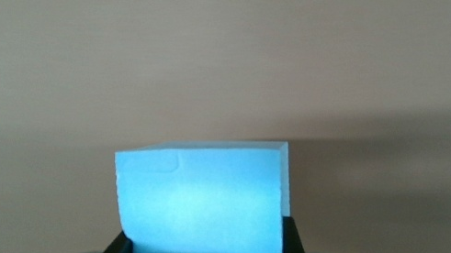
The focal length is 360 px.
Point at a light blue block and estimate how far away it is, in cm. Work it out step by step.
Position in the image: (204, 205)
Edge pixels: (124, 231), (281, 231)
Size in pixels = 281 - 124 = 157 px
True size: about 5.9 cm
Distance = focal length * true size / size in pixels = 360 * 5.9 / 157 = 13.5 cm
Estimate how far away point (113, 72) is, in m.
0.268
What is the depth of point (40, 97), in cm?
27.9
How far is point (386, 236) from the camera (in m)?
0.245
